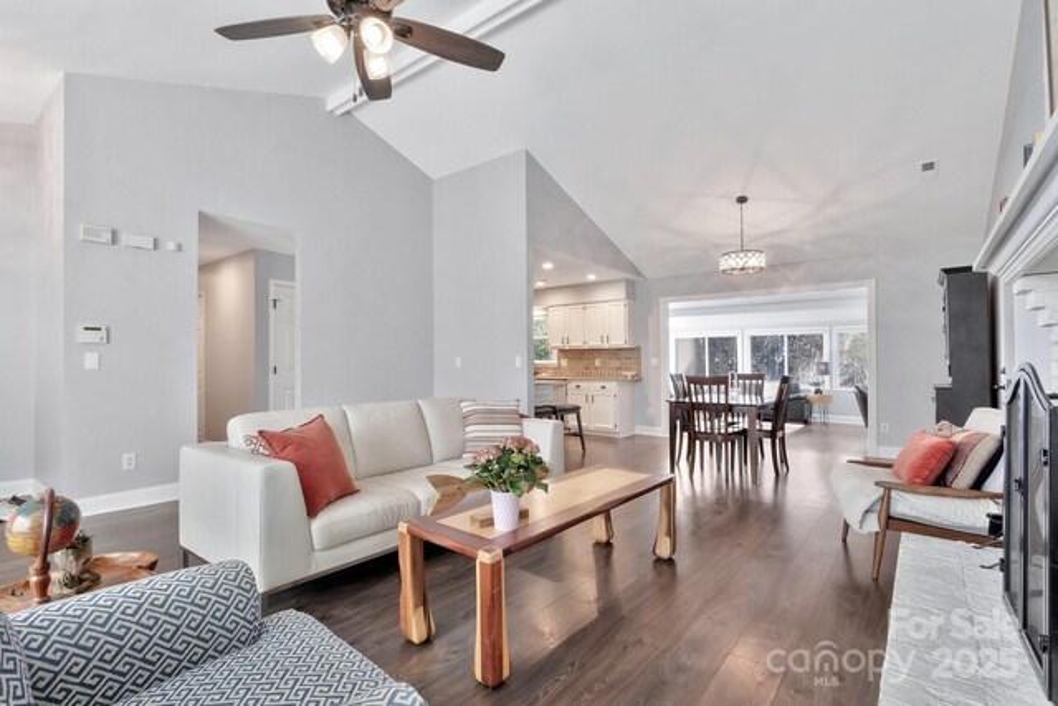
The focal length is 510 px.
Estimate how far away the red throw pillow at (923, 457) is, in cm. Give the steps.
Edges: (936, 433), (905, 483)
Actual size ≈ 28.7 cm
Apparent size = √((936 − 905)² + (483 − 433)²) = 59 px
Depth = focal length × actual size / apparent size = 510 × 28.7 / 59 = 248.1 cm
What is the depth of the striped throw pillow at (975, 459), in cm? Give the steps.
Edges: (979, 430), (965, 489)
Actual size ≈ 28.3 cm
Apparent size = √((979 − 965)² + (489 − 430)²) = 61 px
Depth = focal length × actual size / apparent size = 510 × 28.3 / 61 = 236.6 cm
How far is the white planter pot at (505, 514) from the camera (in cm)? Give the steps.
Edges: (505, 492), (505, 532)
Actual size ≈ 15.7 cm
Apparent size = 532 − 492 = 40 px
Depth = focal length × actual size / apparent size = 510 × 15.7 / 40 = 200.2 cm
